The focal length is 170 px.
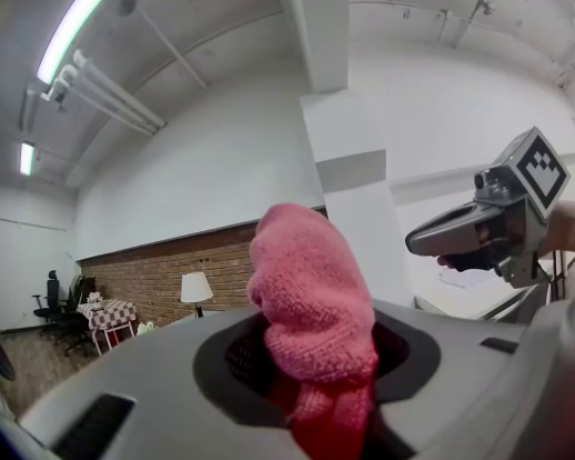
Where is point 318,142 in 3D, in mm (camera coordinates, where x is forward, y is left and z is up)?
(843, -163, 484)

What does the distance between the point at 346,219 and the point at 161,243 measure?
175.5 centimetres

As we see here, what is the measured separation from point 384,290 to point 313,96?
50.40 inches

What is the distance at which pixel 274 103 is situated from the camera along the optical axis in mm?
1168

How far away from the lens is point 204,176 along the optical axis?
1272 millimetres

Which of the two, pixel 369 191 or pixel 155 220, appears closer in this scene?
pixel 369 191

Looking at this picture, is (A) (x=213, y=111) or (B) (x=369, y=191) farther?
(A) (x=213, y=111)

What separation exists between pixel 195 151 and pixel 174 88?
0.972 metres

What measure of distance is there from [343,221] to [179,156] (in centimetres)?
157.8

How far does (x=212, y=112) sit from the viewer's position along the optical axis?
1330 mm

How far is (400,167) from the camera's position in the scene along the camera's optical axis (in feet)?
3.075

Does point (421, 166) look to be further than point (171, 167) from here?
No

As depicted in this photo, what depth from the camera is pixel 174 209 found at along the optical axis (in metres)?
1.332

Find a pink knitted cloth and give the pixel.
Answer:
(310,303)

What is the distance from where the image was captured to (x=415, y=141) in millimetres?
908

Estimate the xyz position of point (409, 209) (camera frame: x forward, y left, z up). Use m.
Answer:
(0.978, -0.840, 0.133)

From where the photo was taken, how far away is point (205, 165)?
1280 millimetres

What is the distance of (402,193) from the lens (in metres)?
0.994
